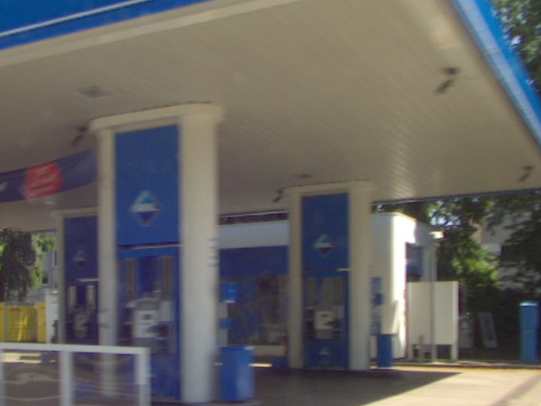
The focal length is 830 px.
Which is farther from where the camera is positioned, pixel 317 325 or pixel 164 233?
pixel 317 325

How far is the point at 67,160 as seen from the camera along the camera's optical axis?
14.6 meters

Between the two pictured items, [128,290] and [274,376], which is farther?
[274,376]

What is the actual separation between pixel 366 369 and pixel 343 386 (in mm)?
2631

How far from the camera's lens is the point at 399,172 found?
67.4ft

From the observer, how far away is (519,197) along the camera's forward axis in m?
27.6

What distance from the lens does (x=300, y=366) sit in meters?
21.8

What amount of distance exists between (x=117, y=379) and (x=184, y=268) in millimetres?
2218

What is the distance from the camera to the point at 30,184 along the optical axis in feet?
49.5

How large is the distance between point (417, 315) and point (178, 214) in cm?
1485

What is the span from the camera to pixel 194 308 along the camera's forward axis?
13210mm

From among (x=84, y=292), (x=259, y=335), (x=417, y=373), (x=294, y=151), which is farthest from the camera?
(x=259, y=335)

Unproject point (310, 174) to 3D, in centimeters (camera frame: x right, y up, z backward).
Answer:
(88, 62, -2043)

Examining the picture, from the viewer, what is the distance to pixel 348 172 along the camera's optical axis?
20333mm

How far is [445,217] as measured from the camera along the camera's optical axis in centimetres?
3774

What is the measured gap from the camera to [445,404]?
15.5 m

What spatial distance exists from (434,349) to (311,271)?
19.2ft

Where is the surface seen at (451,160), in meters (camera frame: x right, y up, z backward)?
(3.81, 0.81, -19.33)

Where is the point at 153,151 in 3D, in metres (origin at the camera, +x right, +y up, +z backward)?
(-1.92, 0.82, -13.74)

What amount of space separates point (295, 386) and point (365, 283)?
381cm

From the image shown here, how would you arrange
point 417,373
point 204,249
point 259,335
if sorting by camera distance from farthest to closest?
point 259,335
point 417,373
point 204,249

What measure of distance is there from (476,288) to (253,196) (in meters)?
14.4

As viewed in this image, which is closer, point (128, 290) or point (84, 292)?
point (128, 290)
